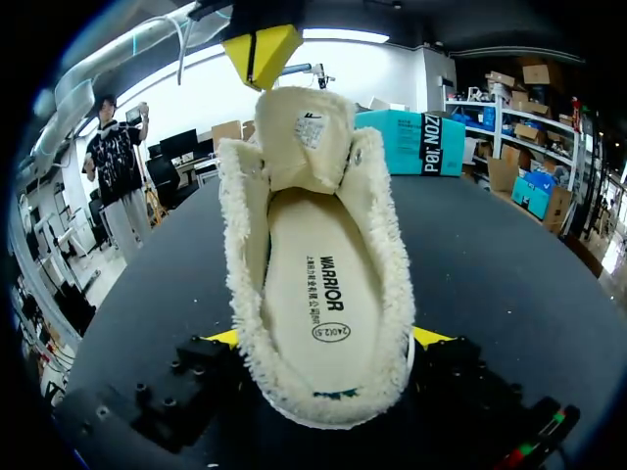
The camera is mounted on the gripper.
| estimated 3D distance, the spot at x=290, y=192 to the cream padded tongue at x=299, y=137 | 0.044 metres |
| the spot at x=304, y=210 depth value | 0.140 metres |
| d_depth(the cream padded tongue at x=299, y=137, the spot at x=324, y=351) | 0.043 metres |
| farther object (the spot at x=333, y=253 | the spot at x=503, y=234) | the spot at x=503, y=234 |
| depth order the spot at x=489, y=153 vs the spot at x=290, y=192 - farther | the spot at x=489, y=153 |
